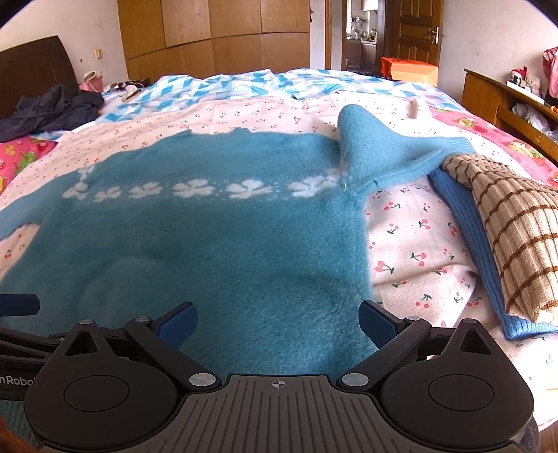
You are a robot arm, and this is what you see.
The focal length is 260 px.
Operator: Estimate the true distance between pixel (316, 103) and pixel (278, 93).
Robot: Best guess: 19.3 cm.
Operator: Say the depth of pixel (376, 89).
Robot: Approximately 70.7 cm.
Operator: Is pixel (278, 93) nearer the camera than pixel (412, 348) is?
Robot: No
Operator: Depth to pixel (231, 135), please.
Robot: I'd say 40.9 cm.
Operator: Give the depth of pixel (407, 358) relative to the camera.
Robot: 6.5 cm from the camera.
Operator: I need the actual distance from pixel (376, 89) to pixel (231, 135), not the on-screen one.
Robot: Around 59.1 cm.
